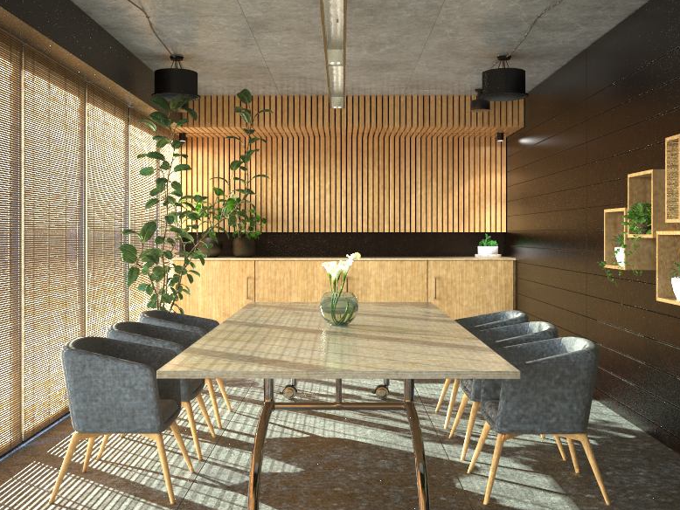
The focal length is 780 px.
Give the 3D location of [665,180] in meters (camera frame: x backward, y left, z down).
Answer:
(-5.32, -2.24, -0.51)

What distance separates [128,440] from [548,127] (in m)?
5.99

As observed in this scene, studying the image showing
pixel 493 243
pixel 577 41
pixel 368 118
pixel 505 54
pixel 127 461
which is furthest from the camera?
pixel 493 243

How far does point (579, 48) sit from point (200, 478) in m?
5.56

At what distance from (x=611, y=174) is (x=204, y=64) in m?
4.45

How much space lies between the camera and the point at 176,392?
17.1 feet

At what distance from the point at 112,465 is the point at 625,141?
4918mm

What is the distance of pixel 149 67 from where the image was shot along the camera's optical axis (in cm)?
869

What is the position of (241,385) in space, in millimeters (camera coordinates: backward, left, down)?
(-8281, 1046, 1388)

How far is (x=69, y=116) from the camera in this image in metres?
6.85

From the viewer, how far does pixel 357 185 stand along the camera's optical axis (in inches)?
457

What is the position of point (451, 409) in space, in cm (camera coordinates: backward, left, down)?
(-649, -93, 128)

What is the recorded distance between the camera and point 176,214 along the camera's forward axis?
10.1m

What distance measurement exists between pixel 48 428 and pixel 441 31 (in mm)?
4914

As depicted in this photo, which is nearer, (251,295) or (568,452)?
(568,452)

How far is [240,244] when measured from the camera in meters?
11.2

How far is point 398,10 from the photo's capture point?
6479mm

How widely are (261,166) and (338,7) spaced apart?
7582mm

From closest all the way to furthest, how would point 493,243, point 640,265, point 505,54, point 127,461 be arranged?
point 127,461 < point 640,265 < point 505,54 < point 493,243

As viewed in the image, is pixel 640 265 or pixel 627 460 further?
pixel 640 265

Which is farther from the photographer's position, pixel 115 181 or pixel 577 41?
pixel 115 181

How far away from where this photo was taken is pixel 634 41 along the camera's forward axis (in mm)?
6476

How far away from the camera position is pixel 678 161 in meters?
5.29
